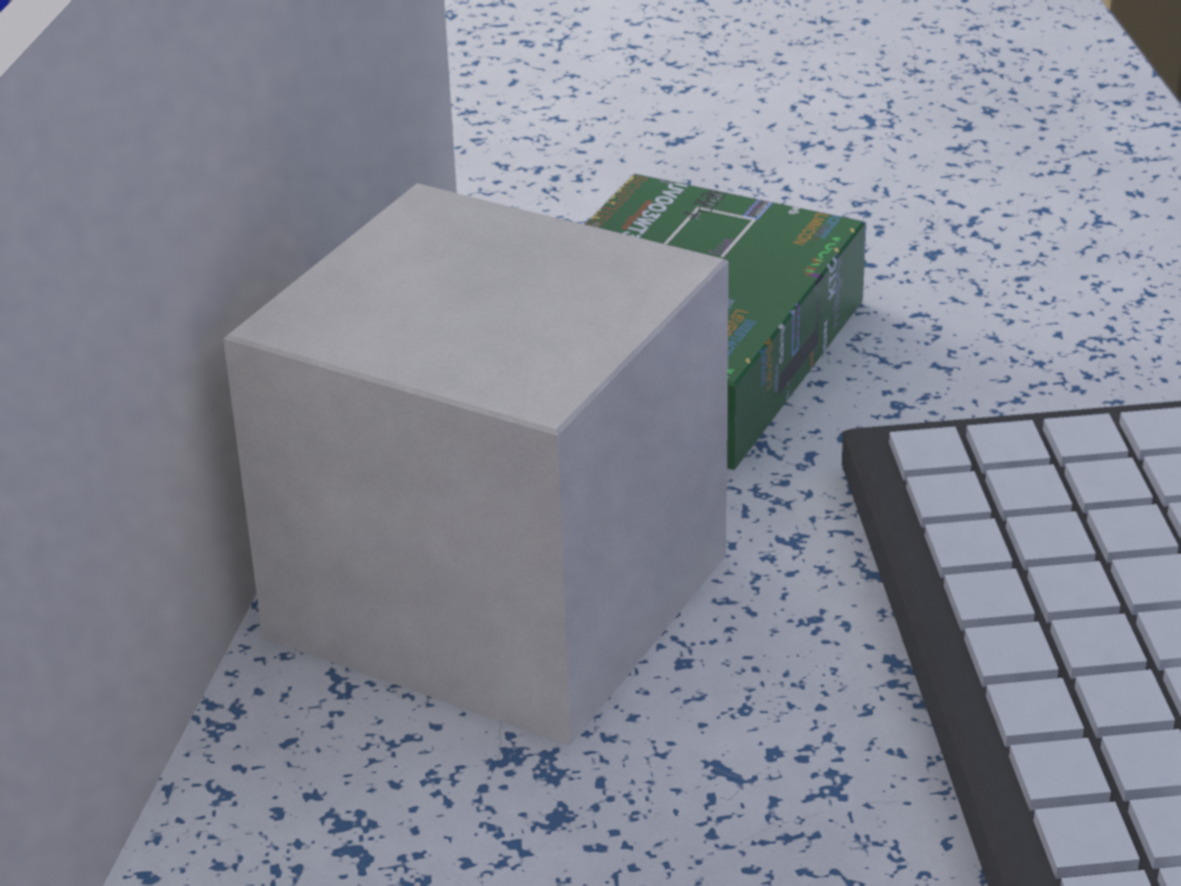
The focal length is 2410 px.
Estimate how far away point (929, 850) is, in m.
0.49
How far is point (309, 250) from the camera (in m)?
0.58
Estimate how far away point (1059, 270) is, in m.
0.68
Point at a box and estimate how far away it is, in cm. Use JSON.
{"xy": [485, 454], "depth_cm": 48.1}
